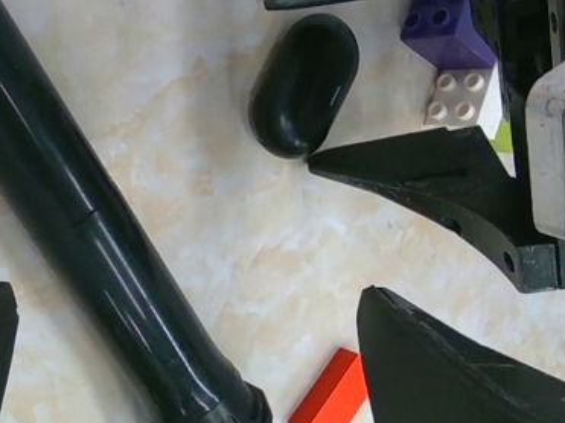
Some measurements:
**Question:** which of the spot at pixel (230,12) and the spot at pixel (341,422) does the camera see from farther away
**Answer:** spot at pixel (341,422)

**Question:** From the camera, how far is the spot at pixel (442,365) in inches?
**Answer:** 4.1

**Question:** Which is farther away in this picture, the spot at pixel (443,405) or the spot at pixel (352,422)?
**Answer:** spot at pixel (352,422)

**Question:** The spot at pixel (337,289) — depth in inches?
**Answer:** 13.8

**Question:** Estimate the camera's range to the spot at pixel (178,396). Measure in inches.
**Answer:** 9.6

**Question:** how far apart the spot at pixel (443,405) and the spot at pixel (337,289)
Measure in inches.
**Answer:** 9.7

